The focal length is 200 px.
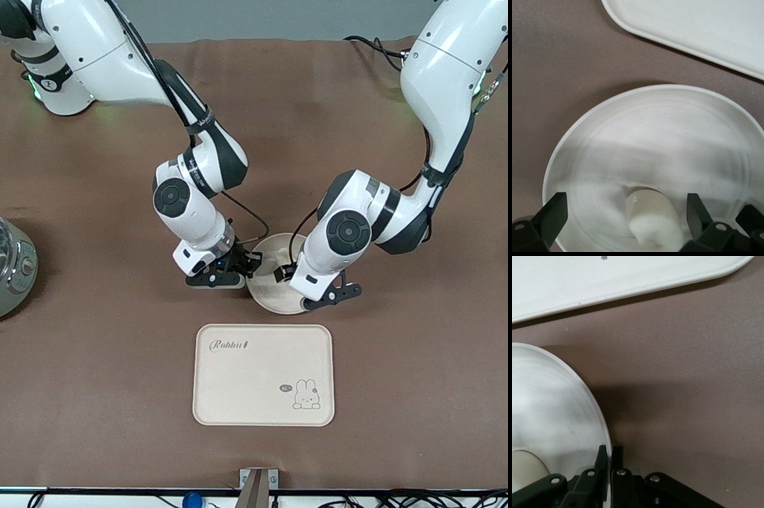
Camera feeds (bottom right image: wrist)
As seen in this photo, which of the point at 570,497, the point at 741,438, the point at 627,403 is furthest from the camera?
the point at 627,403

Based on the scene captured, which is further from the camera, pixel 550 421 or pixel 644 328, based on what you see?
pixel 550 421

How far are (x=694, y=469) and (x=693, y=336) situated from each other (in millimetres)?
97

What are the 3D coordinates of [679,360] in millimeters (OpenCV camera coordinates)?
(30, -16, 151)

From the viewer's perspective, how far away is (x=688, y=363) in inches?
5.87

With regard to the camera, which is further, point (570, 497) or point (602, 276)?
point (602, 276)

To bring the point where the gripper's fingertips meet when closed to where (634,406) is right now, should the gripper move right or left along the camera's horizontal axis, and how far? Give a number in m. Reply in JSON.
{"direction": "right", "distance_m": 0.019}

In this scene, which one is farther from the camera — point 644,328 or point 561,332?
point 561,332

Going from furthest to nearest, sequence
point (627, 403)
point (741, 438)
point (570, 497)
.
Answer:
point (627, 403) > point (741, 438) > point (570, 497)

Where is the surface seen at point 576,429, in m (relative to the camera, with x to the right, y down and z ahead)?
(-0.053, 0.040, 0.171)

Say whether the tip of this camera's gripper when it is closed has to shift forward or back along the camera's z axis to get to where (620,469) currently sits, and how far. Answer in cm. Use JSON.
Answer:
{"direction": "back", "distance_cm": 4.2}

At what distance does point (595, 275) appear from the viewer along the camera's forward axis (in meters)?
0.161

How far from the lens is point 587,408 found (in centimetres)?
16.4

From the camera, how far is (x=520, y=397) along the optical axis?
18.1 cm

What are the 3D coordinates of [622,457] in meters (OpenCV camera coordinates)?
(-0.011, 0.052, 0.139)

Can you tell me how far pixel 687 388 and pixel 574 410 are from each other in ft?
0.307

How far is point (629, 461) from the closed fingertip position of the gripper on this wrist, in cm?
1.6

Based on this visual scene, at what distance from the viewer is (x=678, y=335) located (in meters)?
0.150

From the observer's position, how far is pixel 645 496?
4.22 inches

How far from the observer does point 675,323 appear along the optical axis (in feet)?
0.491

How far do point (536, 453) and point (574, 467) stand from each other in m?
0.043

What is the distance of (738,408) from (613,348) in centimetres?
10.1

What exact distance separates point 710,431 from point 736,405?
0.085ft

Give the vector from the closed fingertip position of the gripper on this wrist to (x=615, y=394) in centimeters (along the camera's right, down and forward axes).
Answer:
(0.3, -5.0, 0.4)

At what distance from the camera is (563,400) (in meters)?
0.171

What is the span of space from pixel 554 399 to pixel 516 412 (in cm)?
4.6

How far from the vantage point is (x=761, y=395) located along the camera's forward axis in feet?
0.452
